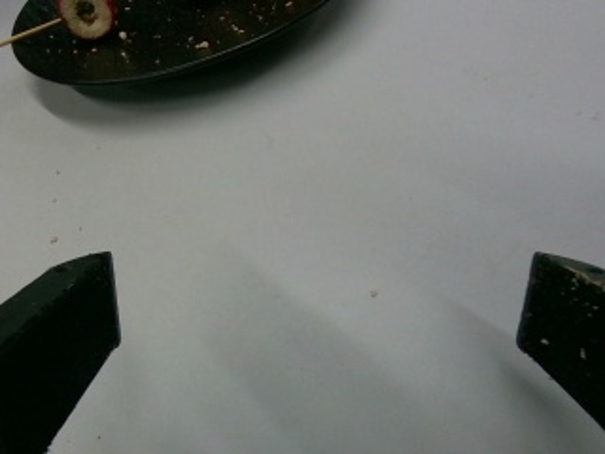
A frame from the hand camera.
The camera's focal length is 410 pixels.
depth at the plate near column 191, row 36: 20.9 cm
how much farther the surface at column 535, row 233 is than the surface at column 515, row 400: 2.5 cm
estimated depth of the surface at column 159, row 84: 20.9 cm
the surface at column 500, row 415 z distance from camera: 10.1 cm
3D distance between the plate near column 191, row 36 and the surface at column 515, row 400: 20.7 cm
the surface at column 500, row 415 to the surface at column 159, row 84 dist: 20.2 cm
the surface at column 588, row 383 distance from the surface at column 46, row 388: 9.0 cm
